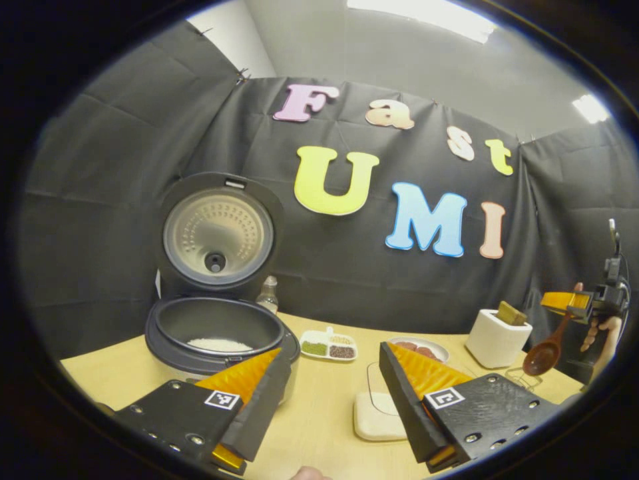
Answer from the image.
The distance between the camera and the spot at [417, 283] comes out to 35.1 in.
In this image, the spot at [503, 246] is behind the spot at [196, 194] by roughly 21.4 in.
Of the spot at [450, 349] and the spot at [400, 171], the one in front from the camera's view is the spot at [450, 349].
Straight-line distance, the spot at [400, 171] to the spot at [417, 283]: 24.0 in.
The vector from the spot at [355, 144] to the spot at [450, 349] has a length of 44.2 in.
